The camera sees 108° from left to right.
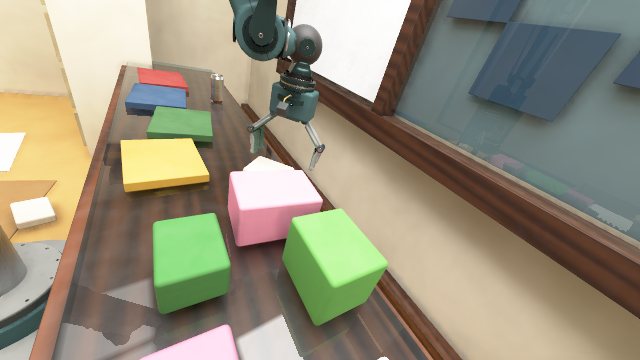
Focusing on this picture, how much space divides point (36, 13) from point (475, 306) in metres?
3.47

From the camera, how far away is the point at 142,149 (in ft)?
2.11

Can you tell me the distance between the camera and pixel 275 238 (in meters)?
0.52

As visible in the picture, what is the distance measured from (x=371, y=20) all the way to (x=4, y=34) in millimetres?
2806

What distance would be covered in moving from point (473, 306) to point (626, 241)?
49.9 centimetres

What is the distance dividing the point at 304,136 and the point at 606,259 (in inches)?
64.94

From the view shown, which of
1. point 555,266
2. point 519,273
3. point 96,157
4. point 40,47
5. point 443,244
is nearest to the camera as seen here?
point 96,157

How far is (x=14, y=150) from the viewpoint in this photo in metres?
1.44

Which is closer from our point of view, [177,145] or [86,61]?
[177,145]

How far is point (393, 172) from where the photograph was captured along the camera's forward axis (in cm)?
117.5

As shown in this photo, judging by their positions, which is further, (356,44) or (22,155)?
(22,155)

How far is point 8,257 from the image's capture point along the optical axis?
70.2 cm

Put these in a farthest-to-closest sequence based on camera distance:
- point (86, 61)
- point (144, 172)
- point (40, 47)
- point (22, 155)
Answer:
point (40, 47)
point (22, 155)
point (86, 61)
point (144, 172)

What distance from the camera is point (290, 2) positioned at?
163.5 centimetres

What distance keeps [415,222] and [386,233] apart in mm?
200

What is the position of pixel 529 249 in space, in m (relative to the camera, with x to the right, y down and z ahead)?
(0.674, 0.224, 0.751)

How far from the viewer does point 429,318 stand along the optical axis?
1.08m

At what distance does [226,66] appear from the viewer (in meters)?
2.67

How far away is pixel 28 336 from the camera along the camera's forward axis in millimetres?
733

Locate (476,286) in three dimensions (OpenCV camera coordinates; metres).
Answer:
(0.600, 0.409, 0.894)

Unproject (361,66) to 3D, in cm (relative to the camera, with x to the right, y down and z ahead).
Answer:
(20.5, -56.0, 115.1)

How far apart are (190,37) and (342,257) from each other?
113.33 inches

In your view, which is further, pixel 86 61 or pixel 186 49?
pixel 186 49
